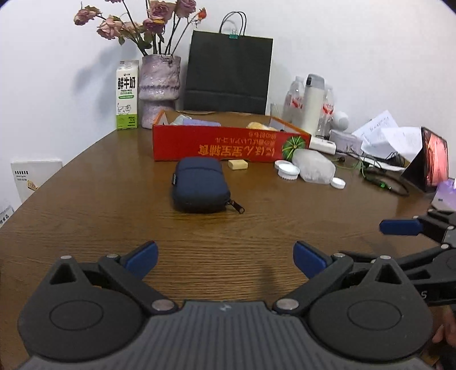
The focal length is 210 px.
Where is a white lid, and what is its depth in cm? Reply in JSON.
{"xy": [288, 171], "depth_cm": 37.6}
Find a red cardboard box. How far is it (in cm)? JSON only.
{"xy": [228, 141], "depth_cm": 40.3}
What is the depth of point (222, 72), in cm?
58.1
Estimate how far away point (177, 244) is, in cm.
21.0
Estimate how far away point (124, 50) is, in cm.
58.8
